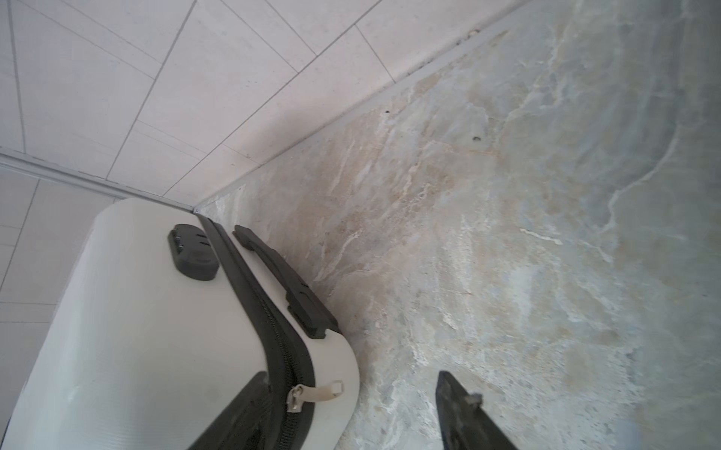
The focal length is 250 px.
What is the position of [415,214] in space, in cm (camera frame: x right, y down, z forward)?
(7.0, -2.6, 26.0)

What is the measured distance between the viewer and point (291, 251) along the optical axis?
0.387 meters

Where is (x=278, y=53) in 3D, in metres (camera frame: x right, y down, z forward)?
(-0.086, -0.221, 0.317)

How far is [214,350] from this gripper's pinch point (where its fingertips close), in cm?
10.5

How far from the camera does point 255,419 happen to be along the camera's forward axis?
0.077 meters

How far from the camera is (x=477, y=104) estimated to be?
240 mm

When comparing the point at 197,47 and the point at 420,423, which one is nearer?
the point at 420,423

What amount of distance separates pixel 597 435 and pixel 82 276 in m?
0.361

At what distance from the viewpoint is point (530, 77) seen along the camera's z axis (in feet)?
0.703

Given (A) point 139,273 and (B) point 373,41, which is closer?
(A) point 139,273

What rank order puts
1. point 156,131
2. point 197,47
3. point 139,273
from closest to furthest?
point 139,273
point 197,47
point 156,131

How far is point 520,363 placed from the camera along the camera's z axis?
0.180m

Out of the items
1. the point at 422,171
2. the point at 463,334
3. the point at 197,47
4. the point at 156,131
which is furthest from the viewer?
the point at 156,131

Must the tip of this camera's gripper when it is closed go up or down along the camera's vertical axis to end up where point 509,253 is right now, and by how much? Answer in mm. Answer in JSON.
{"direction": "up", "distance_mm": 42}

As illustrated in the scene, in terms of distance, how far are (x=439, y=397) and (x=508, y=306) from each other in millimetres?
138

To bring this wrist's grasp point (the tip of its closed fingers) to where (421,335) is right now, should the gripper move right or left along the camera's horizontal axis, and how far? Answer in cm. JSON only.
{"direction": "right", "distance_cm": 6.9}

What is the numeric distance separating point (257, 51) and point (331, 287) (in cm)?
29.3

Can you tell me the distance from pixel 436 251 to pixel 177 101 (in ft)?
1.455

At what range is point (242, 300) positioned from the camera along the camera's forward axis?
0.209m

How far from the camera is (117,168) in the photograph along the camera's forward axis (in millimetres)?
596

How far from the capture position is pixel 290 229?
1.315ft

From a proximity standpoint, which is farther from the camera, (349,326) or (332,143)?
(332,143)

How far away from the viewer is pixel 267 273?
27.9 centimetres

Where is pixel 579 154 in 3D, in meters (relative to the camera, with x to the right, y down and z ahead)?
(0.168, -0.059, 0.182)

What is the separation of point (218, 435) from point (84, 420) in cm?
11.0

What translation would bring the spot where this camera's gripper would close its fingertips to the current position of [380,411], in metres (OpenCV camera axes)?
(0.034, 0.101, 0.147)

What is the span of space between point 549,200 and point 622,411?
0.128 m
